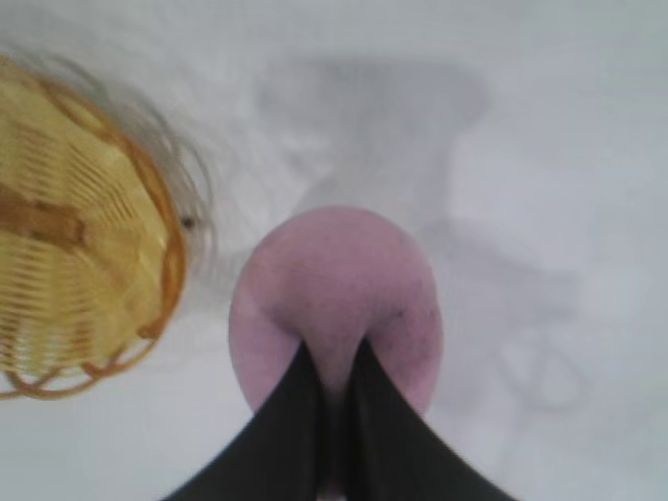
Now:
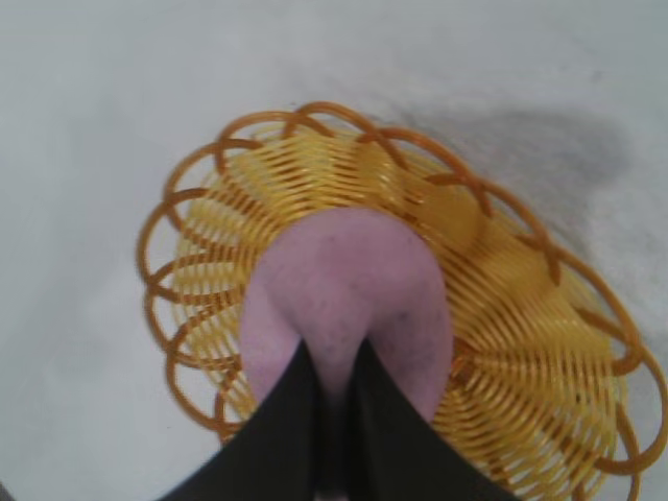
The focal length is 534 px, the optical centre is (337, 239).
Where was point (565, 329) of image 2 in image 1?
[110, 161]
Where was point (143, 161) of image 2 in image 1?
out of view
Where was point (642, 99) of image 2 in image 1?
out of view
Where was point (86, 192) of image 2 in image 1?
out of view
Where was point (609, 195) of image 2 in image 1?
[145, 51]
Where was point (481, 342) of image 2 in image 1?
[78, 203]
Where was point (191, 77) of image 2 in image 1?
out of view
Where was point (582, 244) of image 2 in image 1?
[141, 98]
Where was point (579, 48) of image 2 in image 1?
out of view
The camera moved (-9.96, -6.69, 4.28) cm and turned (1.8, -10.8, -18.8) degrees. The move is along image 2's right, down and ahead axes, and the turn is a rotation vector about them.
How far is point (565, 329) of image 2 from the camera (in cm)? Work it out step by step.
In image 1: (110, 161)
Lens distortion: small
Without the rotation = (110, 161) rotated by (-1.8, 10.8, 18.8) degrees = (252, 132)
Disparity in x = 252 − 565 = -313 px
Pixels from centre = 252 − 337 = -85 px
Depth = (focal length × move right − pixels from centre × move ahead) / disparity = (534 × (-9.96) − (-85) × 4.28) / (-313) = (-5318.64 − (-363.8)) / (-313) = -4954.84 / (-313) = 15.8 cm
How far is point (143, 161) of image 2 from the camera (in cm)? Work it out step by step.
In image 1: out of view, so can't triangulate
Estimated depth ≈ 24.2 cm
